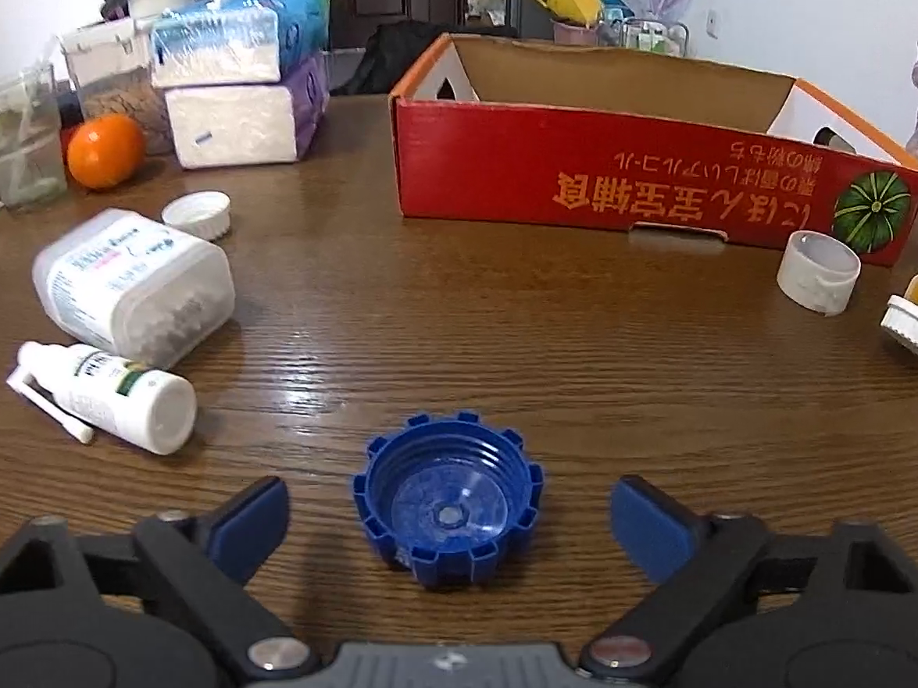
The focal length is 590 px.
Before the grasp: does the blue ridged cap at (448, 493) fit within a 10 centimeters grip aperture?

yep

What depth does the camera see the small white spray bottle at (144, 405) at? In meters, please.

approx. 0.174 meters

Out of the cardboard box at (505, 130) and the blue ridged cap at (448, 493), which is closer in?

the blue ridged cap

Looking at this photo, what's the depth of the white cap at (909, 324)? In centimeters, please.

approx. 21.4 centimeters

